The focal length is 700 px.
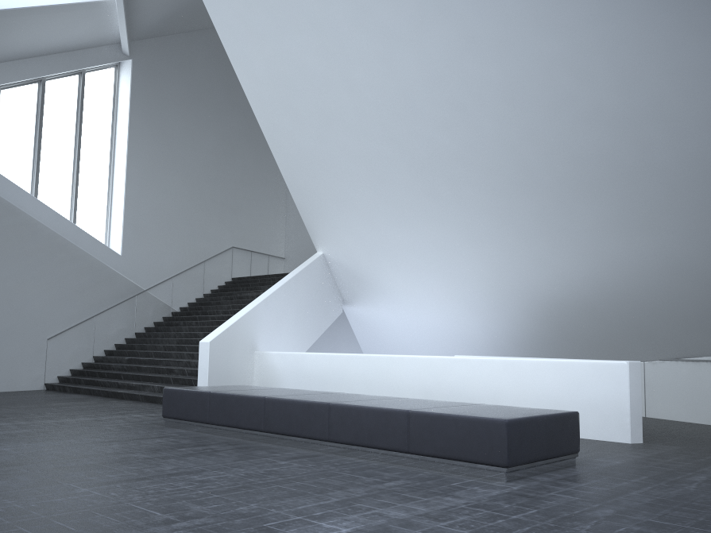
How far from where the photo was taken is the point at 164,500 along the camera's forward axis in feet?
17.8

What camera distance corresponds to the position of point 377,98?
12593 mm

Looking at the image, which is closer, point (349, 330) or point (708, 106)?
point (708, 106)

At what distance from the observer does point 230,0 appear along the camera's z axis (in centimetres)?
1312

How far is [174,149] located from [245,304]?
5.96 meters

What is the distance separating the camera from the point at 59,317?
18219mm

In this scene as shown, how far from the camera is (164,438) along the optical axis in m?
9.03

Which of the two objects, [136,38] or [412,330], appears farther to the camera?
[136,38]

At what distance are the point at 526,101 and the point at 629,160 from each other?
1724 millimetres

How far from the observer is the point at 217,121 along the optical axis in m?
24.4

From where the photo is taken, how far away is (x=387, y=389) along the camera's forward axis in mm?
12347

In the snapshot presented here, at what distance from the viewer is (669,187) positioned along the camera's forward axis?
10054 mm

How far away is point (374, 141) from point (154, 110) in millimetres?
10600

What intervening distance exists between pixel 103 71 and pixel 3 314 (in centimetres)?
795

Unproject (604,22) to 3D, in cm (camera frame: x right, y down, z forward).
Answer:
(310, -303, 877)

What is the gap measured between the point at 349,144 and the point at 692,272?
6.78 m

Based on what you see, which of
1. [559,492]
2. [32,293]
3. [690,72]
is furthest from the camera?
[32,293]

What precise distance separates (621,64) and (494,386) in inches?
195

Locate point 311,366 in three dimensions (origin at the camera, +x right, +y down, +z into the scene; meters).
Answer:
(-0.85, 1.95, 13.72)

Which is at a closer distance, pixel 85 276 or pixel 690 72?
pixel 690 72

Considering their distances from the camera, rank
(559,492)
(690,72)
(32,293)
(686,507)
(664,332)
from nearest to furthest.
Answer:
(686,507)
(559,492)
(690,72)
(664,332)
(32,293)

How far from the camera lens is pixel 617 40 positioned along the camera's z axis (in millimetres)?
8847

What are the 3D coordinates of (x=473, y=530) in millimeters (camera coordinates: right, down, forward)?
(786, 1764, 4705)
